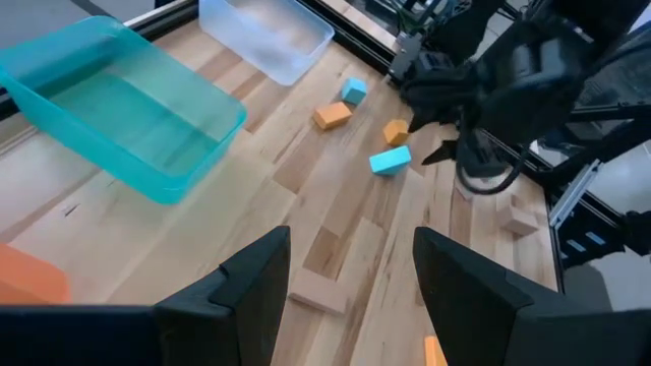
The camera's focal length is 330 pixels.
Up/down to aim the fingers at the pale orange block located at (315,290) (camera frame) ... down
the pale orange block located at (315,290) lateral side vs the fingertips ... left
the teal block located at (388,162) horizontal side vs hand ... right
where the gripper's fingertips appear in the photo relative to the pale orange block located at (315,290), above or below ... above
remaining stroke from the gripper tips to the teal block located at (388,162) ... 0.375 m
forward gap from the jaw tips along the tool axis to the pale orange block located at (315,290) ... 0.190 m
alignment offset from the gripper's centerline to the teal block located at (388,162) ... right 0.078 m, down 0.078 m
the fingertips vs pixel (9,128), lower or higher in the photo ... lower
